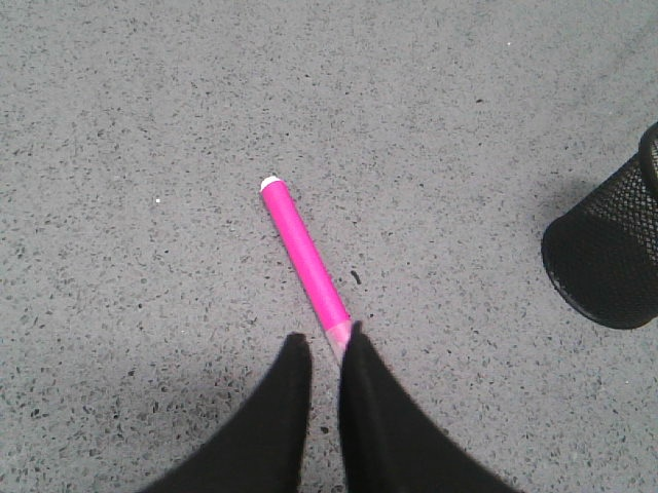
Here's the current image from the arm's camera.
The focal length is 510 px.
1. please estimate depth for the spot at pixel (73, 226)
26.9 cm
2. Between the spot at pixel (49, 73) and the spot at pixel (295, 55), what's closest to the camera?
the spot at pixel (49, 73)
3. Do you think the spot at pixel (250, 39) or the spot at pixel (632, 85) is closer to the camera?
the spot at pixel (250, 39)
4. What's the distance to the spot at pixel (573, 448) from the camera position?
26.7 cm
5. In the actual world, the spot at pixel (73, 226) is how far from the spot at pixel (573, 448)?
28.7 cm
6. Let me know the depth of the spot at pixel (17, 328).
23.9 cm
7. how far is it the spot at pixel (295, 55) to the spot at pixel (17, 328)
24.7 cm
